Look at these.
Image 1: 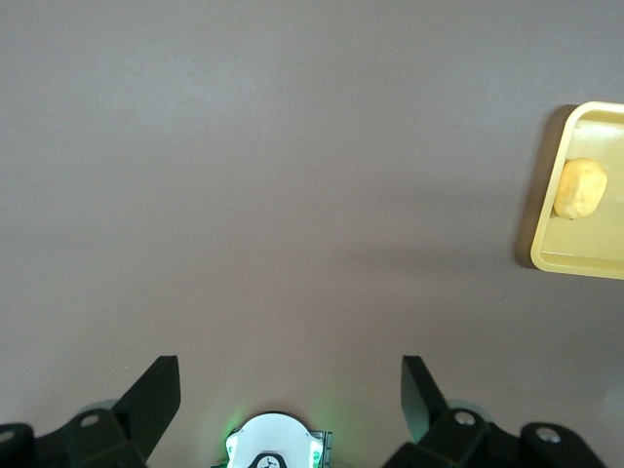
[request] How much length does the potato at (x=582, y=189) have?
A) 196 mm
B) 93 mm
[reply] B) 93 mm
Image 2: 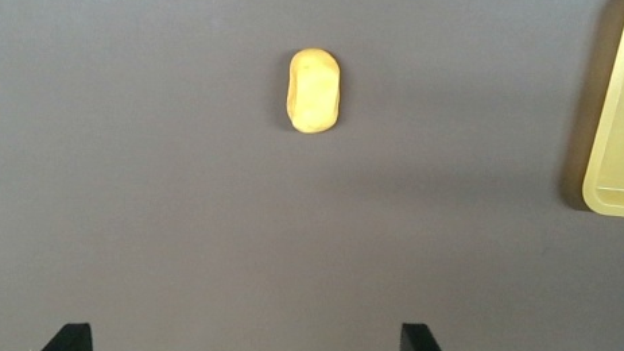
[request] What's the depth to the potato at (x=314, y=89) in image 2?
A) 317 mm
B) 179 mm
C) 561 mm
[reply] C) 561 mm
